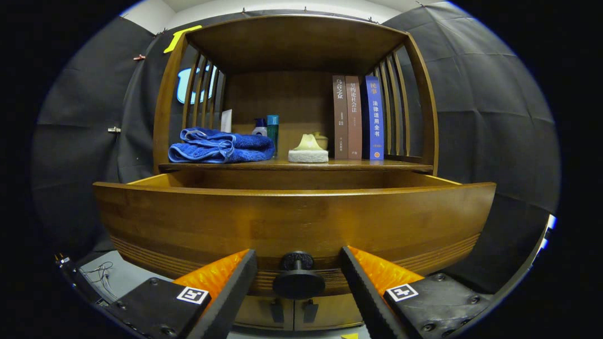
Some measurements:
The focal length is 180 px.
**Figure out whether point (271, 153) or point (321, 99) is nearer the camera.**
point (271, 153)

**How far away does point (368, 262) sit from the point where this was shot in inches?**
about 4.1 inches

**Point (303, 97) is further than point (148, 244) by how much in inches?**
about 18.3 inches

**Tell me if point (200, 73) is beyond 10 inches from the camera.**
yes

**what depth is point (281, 54) at
Answer in inches.**
about 17.7 inches

